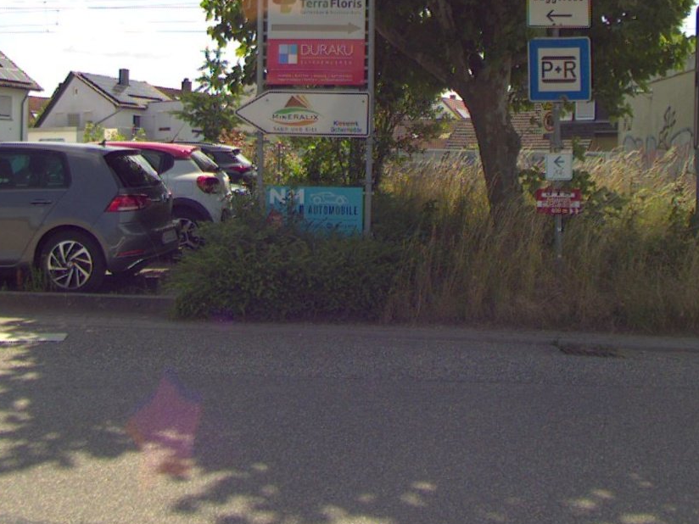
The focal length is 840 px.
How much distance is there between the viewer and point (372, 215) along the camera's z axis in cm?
963

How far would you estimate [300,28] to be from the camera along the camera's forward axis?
850cm

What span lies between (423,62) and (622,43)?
2.30 metres

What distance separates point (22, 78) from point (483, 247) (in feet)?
161

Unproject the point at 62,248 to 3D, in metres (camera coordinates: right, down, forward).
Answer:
(-2.74, -0.11, 7.73)

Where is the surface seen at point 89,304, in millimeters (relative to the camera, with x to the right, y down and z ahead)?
(-2327, 374, 7306)

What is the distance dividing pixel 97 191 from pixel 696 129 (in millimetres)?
6251

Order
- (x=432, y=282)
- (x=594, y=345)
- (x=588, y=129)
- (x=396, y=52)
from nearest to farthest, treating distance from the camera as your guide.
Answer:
(x=594, y=345)
(x=432, y=282)
(x=396, y=52)
(x=588, y=129)

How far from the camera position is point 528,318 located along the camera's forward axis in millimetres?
7753

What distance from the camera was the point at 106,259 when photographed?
25.5 feet

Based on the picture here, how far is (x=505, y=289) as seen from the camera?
801 cm

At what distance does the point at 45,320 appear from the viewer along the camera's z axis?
7048mm

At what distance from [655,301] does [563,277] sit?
0.79 meters

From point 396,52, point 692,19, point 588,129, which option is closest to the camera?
point 692,19

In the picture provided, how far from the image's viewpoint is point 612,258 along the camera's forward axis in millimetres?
8036

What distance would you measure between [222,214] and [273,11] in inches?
103

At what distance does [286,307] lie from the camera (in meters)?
8.12

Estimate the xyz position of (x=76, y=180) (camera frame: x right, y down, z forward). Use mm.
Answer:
(-2607, -740, 7707)

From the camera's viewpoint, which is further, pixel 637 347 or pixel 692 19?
pixel 692 19

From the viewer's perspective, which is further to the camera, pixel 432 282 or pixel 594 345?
pixel 432 282

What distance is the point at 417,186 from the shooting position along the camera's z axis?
45.0ft

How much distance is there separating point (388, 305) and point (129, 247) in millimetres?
2531

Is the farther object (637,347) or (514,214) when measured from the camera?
(514,214)
